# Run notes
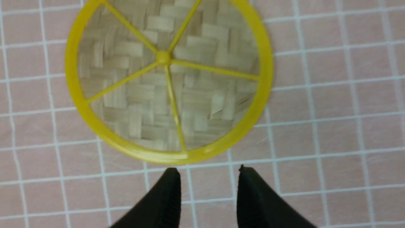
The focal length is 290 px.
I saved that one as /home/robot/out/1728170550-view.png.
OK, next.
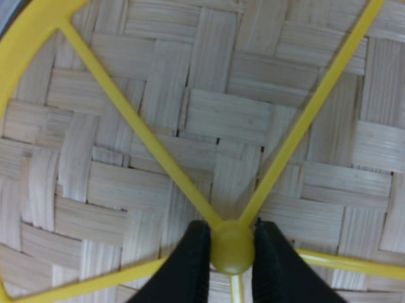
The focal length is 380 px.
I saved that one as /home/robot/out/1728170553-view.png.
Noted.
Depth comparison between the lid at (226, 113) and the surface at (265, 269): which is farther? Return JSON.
{"result": "lid at (226, 113)"}
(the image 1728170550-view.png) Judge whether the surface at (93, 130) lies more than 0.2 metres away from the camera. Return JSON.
{"result": true}
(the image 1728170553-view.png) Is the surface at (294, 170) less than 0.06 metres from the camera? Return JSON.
{"result": false}
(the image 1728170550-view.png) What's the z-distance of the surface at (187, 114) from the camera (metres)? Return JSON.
{"result_m": 0.284}
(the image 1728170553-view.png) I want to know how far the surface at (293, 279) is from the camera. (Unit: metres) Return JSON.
{"result_m": 0.081}
